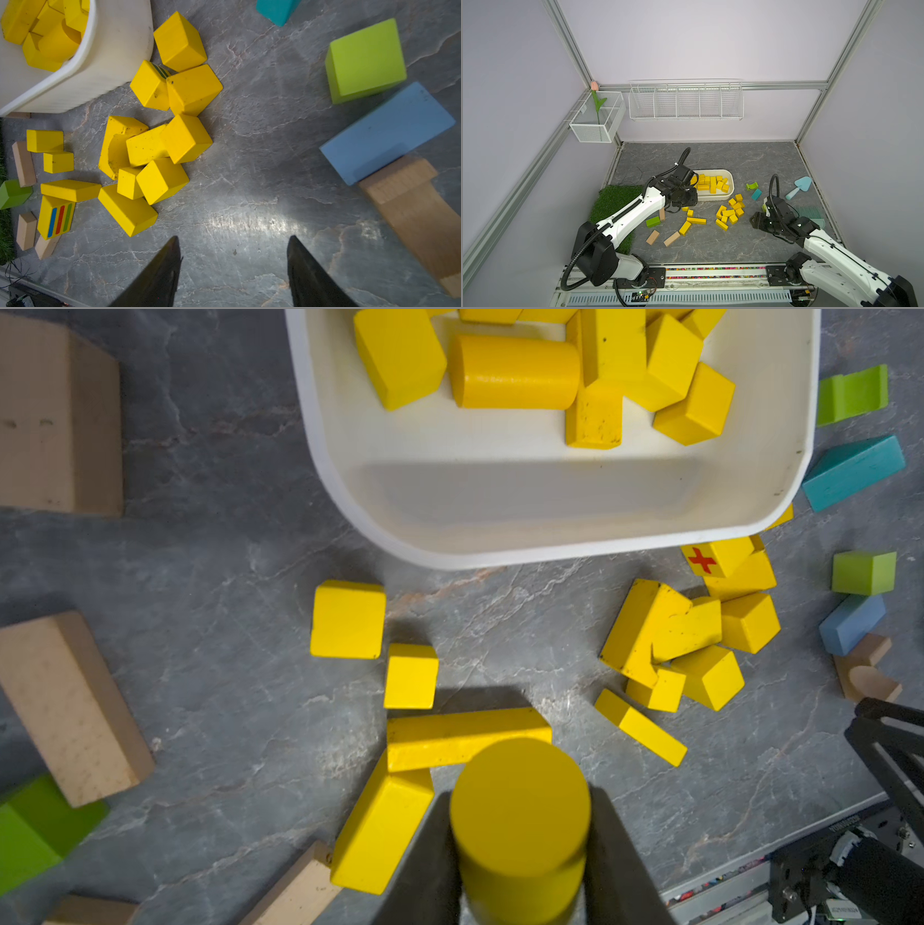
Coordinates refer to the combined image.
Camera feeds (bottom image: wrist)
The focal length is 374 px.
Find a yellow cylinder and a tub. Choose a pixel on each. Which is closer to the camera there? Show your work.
Yellow cylinder: pixel (521, 844), depth: about 7.0 cm
Tub: pixel (322, 446), depth: about 12.6 cm
Comparison: 7.0 < 12.6
Closer: yellow cylinder
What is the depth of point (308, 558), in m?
0.188
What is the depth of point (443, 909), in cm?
7.0
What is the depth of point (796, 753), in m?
0.339
